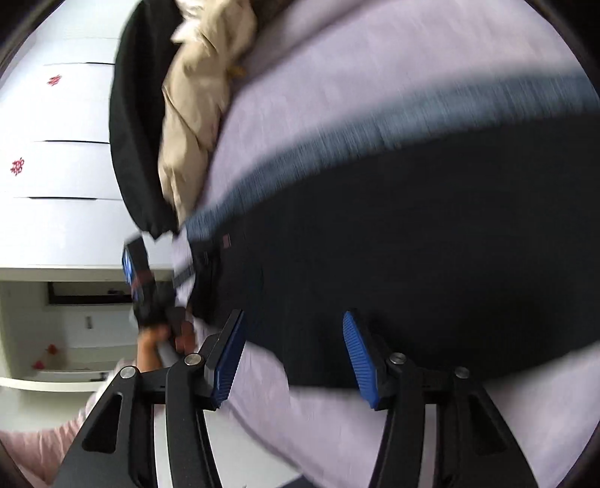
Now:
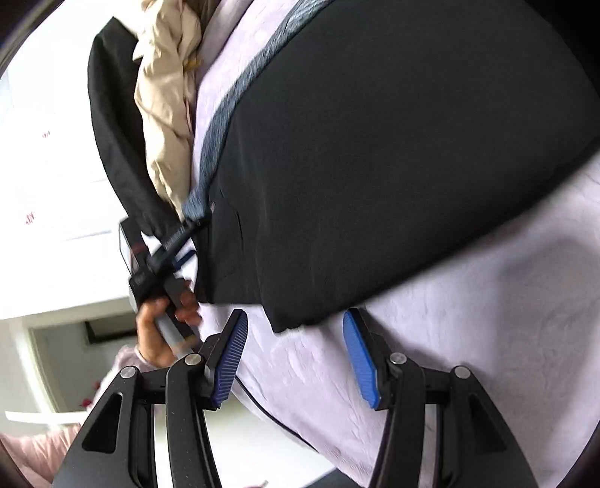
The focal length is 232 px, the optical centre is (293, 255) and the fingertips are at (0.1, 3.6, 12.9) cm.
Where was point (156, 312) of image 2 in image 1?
[158, 339]
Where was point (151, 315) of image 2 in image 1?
[153, 342]
